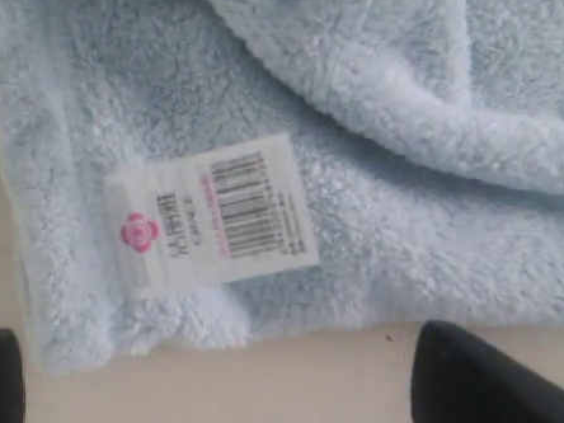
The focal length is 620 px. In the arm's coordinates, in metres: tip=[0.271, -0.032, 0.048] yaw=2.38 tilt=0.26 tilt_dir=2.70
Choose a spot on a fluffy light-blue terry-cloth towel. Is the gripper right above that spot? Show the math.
Fluffy light-blue terry-cloth towel: pixel (446, 92)
Going straight down, the gripper lands at: (180, 301)
Error right in the image ≈ 0.076 m
Error up in the image ≈ 0.053 m
Image right, in the arm's axes = (cos(yaw), sin(yaw)) = (cos(2.38), sin(2.38)) = (-0.724, 0.690)
Image up, in the arm's axes = (-sin(yaw), cos(yaw)) = (-0.690, -0.724)
Move = error right × image right + error up × image up = 0.076 × (-0.724, 0.690) + 0.053 × (-0.690, -0.724) = (-0.092, 0.014) m
Target = tip + move = (0.271, -0.032) + (-0.092, 0.014) = (0.179, -0.018) m
Distance to move = √((-0.092)² + 0.014²) = 0.093 m
Lined up (within 0.02 m)? 0.093 ≥ 0.02, so no
